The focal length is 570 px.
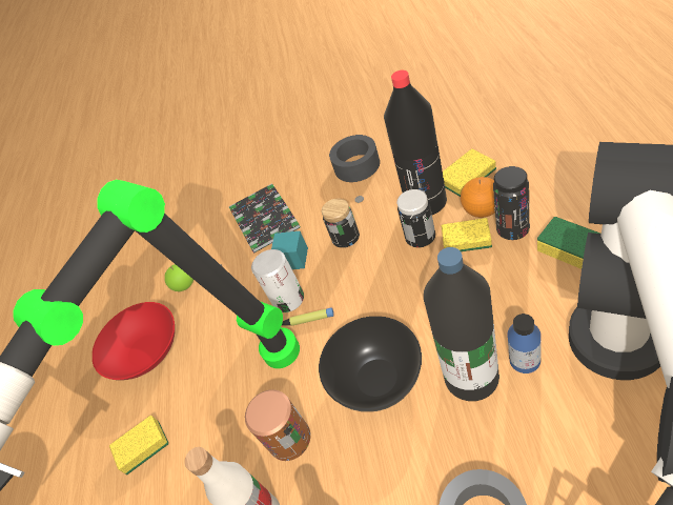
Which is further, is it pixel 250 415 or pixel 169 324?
pixel 169 324

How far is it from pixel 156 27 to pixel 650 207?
6.532 ft

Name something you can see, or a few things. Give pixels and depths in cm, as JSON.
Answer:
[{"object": "bottle", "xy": [524, 344], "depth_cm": 84.2}, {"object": "book", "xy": [263, 217], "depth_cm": 128.8}]

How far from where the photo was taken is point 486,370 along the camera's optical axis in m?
0.83

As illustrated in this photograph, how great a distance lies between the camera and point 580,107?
125.9 centimetres

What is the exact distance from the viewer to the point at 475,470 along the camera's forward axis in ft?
2.56

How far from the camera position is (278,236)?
1.17 metres

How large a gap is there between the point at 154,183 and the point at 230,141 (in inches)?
9.16

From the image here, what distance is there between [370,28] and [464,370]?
1244 millimetres

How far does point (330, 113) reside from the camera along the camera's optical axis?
4.915 feet

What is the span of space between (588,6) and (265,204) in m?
1.01

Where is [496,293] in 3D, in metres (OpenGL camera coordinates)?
(0.286, -0.072, -1.011)

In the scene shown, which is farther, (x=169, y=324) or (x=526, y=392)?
(x=169, y=324)

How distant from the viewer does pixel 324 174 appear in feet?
4.41

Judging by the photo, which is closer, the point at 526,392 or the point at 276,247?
the point at 526,392

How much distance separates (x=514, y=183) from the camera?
0.97 m

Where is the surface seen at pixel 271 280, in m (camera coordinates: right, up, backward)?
(-0.117, -0.051, -1.027)

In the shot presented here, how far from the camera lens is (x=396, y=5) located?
5.819 feet
